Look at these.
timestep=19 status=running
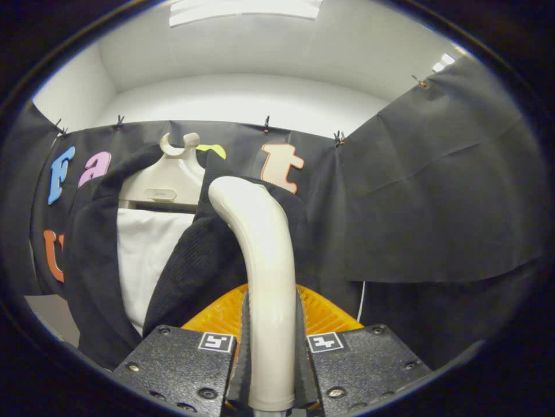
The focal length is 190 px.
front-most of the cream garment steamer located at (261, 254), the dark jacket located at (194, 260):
The cream garment steamer
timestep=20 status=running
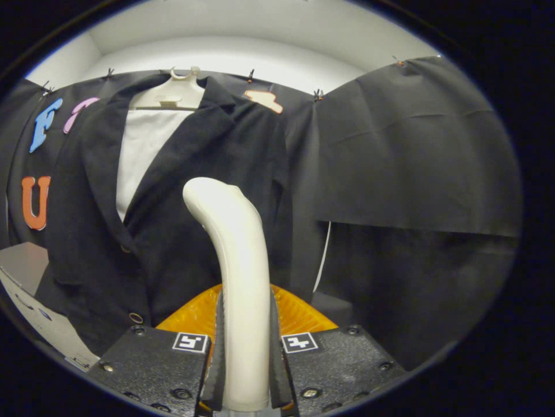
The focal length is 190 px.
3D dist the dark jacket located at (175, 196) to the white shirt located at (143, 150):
9.4 centimetres
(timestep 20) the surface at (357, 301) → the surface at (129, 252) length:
76.9 centimetres
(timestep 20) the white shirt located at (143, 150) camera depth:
19.3 centimetres
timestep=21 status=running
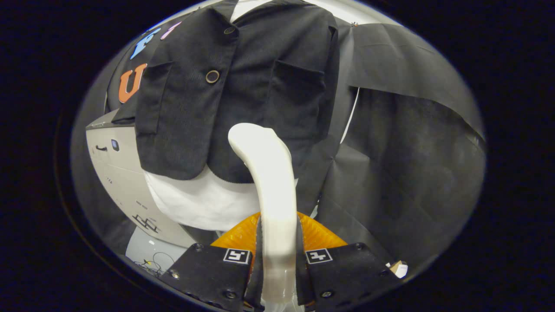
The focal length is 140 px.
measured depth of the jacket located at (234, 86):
18.0 centimetres
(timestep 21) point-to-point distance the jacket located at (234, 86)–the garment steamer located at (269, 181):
17.3 centimetres
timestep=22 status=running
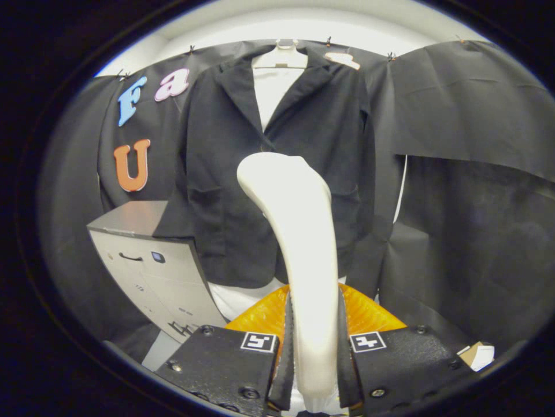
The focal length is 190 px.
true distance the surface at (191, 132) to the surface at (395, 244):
102.3 centimetres
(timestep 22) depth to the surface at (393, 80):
62.6 centimetres
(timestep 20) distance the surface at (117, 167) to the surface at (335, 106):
91.2 centimetres
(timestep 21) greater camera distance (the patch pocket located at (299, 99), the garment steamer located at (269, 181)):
The patch pocket
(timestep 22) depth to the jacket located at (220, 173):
34.1 centimetres
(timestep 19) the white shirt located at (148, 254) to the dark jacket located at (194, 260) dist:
6.8 centimetres
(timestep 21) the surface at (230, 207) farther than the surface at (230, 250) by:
20.1 centimetres
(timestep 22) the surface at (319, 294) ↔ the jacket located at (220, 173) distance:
30.6 centimetres
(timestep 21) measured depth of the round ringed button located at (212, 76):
15.9 centimetres
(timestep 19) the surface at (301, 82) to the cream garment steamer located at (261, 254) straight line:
174.9 centimetres
